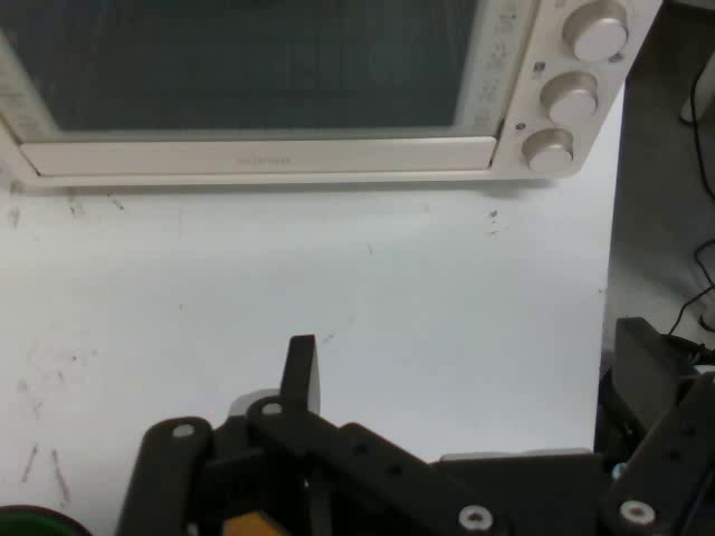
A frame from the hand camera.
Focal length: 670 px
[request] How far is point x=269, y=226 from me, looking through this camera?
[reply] ~609 millimeters
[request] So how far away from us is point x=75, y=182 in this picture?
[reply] ~590 millimeters
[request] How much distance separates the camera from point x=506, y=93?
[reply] ~517 millimeters
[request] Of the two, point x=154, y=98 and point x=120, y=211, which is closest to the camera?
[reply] point x=154, y=98
